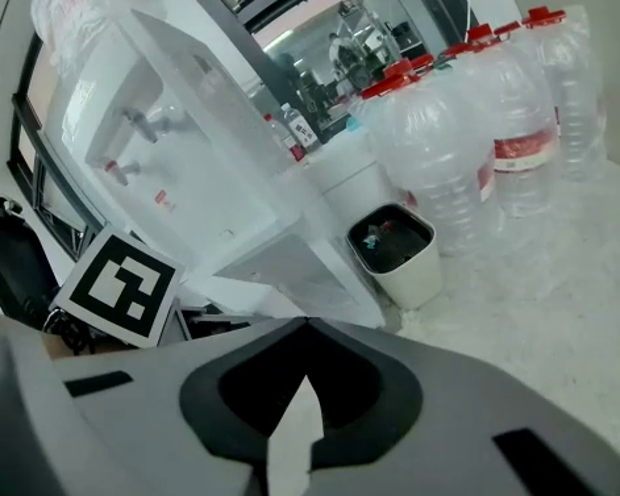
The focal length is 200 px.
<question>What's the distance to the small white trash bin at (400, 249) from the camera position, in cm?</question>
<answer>48.9 centimetres</answer>
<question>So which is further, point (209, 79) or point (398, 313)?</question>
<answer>Point (398, 313)</answer>
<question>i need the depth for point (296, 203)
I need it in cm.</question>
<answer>33.1 centimetres</answer>
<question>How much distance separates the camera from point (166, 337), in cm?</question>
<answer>10.5 centimetres</answer>
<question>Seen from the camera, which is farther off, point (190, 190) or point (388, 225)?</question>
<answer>Point (388, 225)</answer>
